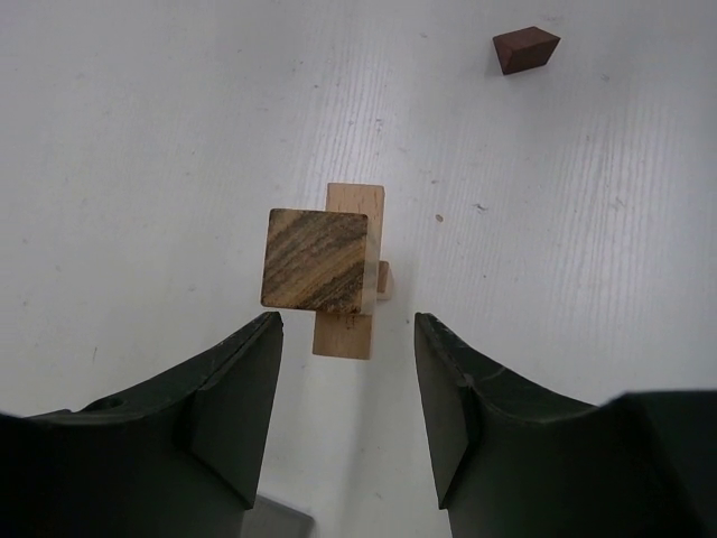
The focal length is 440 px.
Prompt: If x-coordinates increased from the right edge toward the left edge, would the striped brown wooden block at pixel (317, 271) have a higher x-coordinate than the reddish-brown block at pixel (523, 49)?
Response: Yes.

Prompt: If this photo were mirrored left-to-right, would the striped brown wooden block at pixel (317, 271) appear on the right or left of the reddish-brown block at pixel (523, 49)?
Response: Right.

